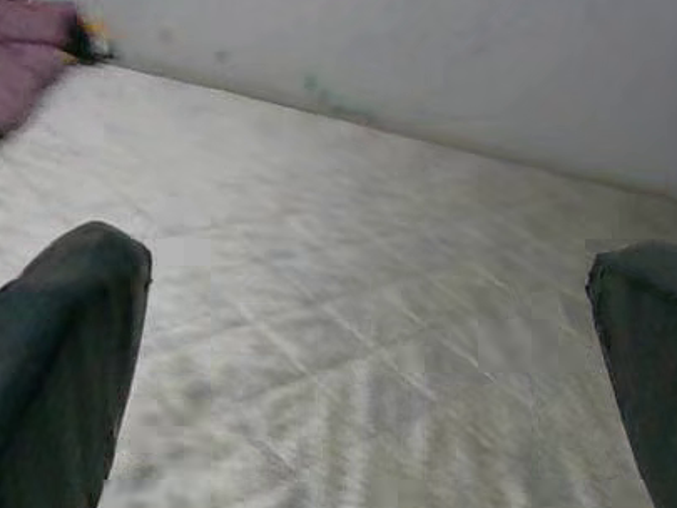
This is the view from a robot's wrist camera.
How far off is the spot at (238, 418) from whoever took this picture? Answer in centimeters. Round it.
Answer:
about 61 cm
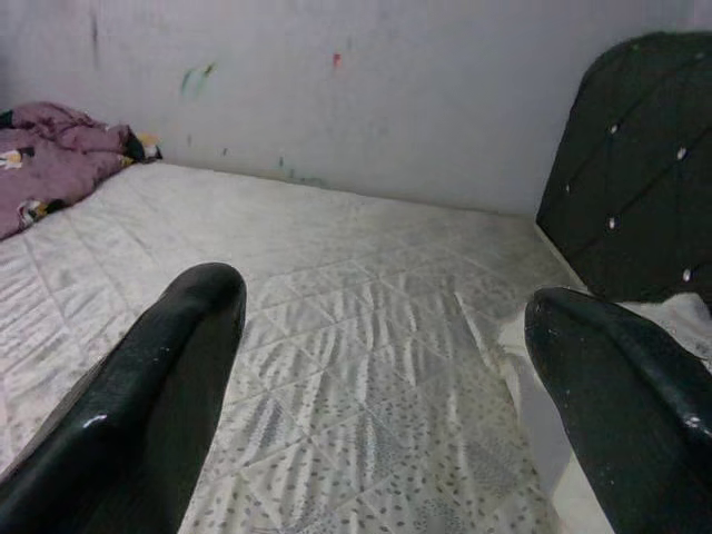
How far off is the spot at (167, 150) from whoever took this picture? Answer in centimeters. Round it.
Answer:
about 145 cm
